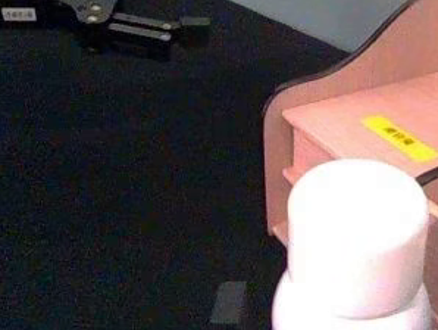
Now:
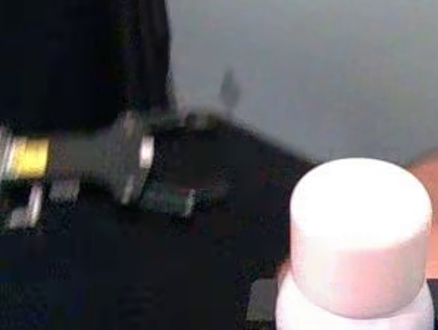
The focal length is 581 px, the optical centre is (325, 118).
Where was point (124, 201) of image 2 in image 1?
[90, 20]
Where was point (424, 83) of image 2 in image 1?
out of view
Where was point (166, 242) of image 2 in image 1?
[137, 96]
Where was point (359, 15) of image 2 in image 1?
out of view
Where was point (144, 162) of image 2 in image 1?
out of view
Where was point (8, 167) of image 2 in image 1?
out of view
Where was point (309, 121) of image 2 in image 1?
out of view
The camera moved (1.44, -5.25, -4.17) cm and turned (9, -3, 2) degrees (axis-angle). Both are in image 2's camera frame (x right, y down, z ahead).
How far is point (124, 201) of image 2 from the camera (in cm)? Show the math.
Same point in image 1: (90, 20)
Lens distortion: small
With the camera's turn undone = (90, 20) rotated by (-9, 3, -2) degrees = (126, 121)
Parallax in y = 121 - 201 = -80 px
Pixels from centre = 121 - 118 = 3 px
Depth = (focal length · move down - pixels from centre · move ahead) / parallax = (581 · (-5.25) - 3 · (-4.17)) / (-80) = (-3050.25 - (-12.51)) / (-80) = -3037.74 / (-80) = 38.0 cm
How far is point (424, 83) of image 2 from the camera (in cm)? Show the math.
Same point in image 1: out of view, so can't triangulate
Estimated depth ≈ 57.3 cm
